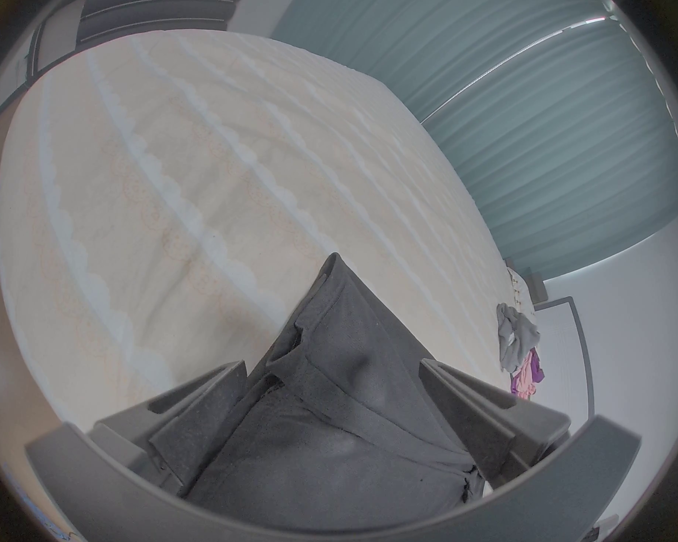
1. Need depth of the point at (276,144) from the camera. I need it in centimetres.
17.5 centimetres
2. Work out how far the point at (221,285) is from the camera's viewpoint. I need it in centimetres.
11.0 centimetres
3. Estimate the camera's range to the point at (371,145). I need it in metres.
0.316 metres
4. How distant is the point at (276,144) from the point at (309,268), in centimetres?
14.0 centimetres
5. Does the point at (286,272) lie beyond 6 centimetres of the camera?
yes
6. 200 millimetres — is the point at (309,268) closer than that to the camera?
yes
